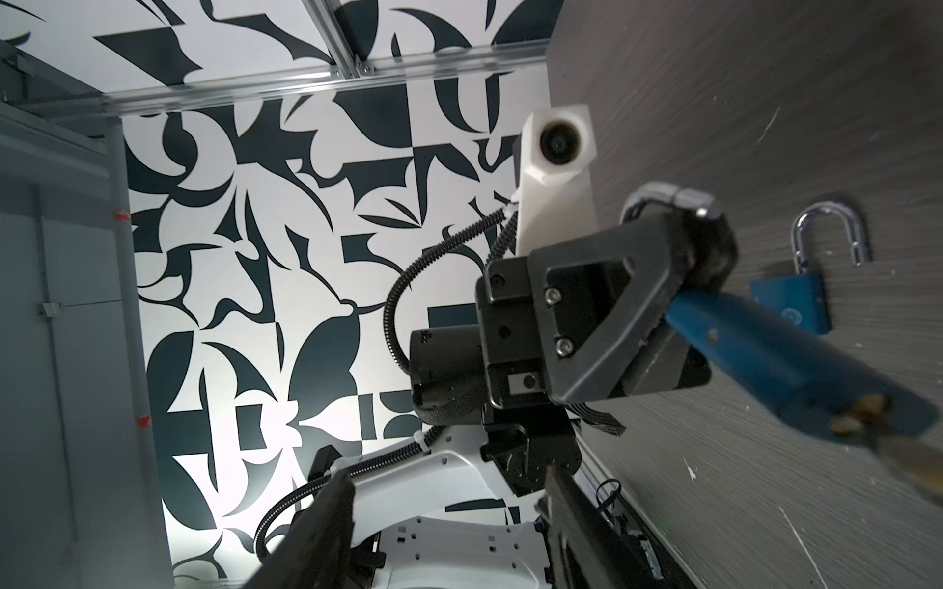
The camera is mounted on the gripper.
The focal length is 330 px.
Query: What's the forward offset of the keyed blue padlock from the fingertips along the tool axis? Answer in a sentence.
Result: Along where the gripper points, the separation between its tips and the keyed blue padlock is 11.6 centimetres.
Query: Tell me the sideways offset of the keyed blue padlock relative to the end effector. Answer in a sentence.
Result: Lining my fingers up with the keyed blue padlock takes a sideways move of 20.9 centimetres to the right.
